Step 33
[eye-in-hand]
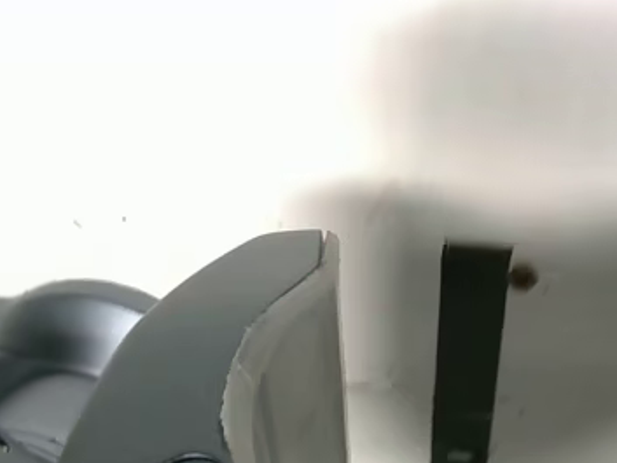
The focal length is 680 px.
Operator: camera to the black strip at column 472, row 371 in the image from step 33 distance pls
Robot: approx. 216 millimeters
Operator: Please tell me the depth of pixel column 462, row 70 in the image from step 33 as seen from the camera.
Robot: approx. 181 millimeters
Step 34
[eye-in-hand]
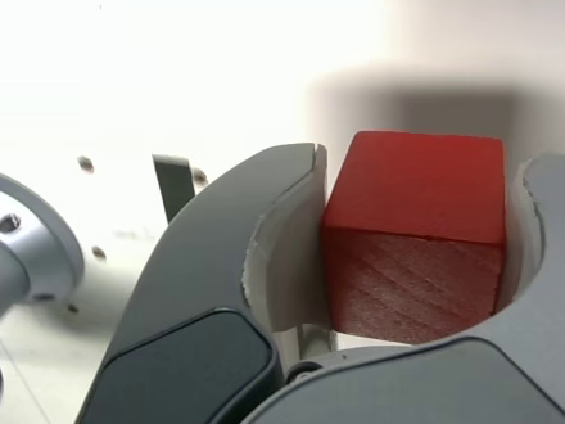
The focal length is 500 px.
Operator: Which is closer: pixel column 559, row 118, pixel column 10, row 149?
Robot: pixel column 559, row 118
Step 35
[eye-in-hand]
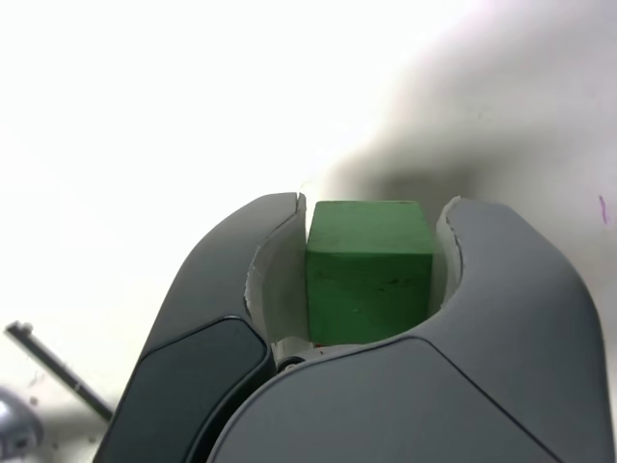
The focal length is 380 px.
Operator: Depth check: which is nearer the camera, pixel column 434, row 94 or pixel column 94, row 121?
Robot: pixel column 434, row 94
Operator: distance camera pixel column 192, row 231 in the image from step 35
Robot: approx. 259 millimeters
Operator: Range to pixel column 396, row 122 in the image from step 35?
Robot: approx. 210 millimeters
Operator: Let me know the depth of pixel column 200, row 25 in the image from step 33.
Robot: approx. 191 millimeters
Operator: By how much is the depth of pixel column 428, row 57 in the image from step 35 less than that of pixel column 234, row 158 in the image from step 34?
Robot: 52 millimeters
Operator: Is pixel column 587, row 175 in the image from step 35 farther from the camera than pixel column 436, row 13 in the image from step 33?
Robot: yep
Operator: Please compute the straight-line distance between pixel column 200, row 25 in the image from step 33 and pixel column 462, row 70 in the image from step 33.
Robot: approx. 71 millimeters
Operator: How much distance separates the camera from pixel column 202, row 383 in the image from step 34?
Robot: approx. 67 millimeters
